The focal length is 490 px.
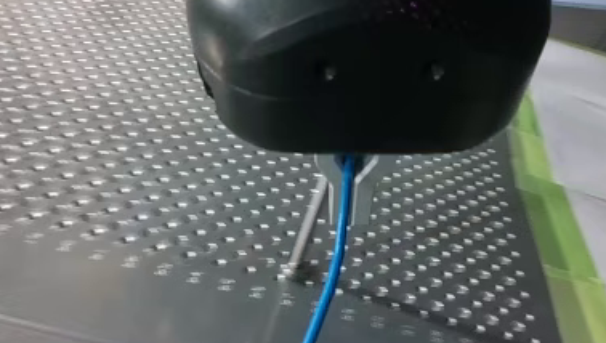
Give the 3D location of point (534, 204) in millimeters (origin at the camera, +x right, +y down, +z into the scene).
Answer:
(213, 30, 443)

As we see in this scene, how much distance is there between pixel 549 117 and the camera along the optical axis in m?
0.589

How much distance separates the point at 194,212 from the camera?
0.343 m

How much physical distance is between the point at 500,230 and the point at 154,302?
281 millimetres

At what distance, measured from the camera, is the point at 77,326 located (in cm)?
26.4

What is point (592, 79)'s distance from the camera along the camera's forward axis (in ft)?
2.380

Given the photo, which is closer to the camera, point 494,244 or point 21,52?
point 494,244

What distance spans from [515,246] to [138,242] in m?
0.290

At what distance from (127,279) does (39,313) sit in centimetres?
4.8

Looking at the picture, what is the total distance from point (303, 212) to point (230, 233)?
0.200ft

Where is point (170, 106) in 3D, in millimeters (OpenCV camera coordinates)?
(-115, -56, 429)

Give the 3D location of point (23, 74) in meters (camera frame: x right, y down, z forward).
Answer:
(-0.232, -0.080, 0.416)

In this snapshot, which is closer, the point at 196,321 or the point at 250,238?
the point at 196,321

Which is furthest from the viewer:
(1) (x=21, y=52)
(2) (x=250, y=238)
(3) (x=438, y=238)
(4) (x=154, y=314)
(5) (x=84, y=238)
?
(1) (x=21, y=52)

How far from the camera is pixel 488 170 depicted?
46.6cm

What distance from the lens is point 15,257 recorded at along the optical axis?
0.940 ft

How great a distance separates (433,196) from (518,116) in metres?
0.221

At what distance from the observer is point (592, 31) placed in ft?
3.043

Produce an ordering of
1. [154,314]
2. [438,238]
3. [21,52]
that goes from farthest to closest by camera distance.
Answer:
[21,52]
[438,238]
[154,314]

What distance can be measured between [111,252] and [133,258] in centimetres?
1.4

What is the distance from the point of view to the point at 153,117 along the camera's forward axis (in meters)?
0.413

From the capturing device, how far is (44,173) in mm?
340

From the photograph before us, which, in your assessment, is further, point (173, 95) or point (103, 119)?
point (173, 95)
